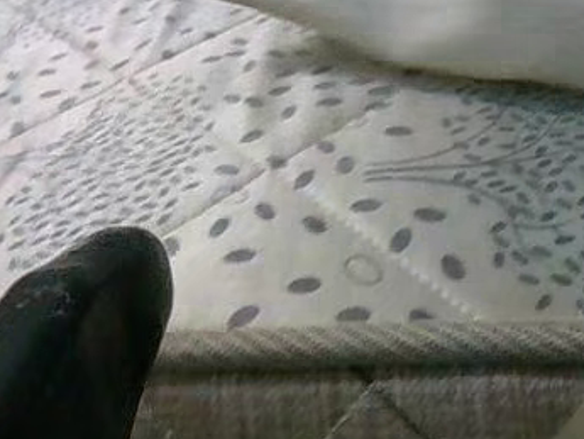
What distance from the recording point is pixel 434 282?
174mm

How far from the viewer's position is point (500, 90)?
0.757 ft

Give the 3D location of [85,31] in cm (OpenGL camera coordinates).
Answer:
(-9.8, 9.0, -33.9)

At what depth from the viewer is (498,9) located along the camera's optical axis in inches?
7.84

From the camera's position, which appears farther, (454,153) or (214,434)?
(454,153)

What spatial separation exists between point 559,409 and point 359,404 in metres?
0.046

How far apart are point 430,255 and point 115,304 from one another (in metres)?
0.113

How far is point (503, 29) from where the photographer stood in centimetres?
20.0

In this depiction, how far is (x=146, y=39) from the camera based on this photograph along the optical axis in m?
0.318

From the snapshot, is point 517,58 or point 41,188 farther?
point 41,188

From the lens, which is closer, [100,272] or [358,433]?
[100,272]

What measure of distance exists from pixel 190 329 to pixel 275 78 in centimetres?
12.1

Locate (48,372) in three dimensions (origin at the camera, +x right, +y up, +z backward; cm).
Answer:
(-2.3, -1.5, -6.8)

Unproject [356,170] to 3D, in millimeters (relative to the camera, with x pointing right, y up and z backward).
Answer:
(20, 15, -214)

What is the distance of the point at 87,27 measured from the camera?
34.2 cm

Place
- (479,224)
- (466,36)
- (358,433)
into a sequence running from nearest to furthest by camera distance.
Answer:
(358,433), (479,224), (466,36)

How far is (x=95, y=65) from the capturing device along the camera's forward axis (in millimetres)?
309

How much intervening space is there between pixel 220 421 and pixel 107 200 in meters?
0.091

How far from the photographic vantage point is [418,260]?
18.1 centimetres

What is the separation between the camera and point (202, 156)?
0.237m

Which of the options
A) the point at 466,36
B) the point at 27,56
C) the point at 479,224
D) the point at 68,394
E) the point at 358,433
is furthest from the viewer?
the point at 27,56

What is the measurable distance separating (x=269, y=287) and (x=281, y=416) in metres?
0.034

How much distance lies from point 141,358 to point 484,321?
0.310ft
